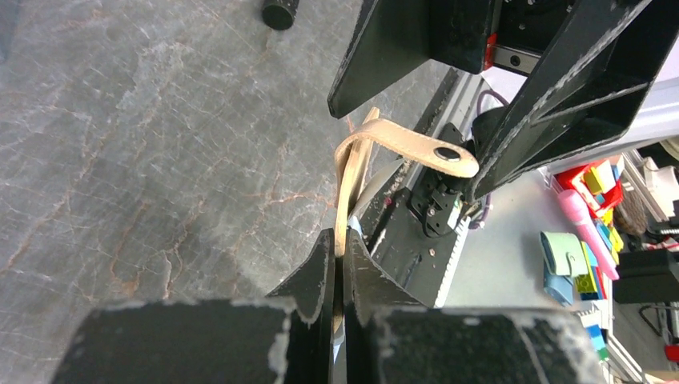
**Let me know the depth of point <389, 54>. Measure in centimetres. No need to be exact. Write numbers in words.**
nineteen centimetres

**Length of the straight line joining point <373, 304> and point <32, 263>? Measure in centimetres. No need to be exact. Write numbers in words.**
twenty-seven centimetres

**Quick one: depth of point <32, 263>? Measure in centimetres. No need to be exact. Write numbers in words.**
twenty-three centimetres

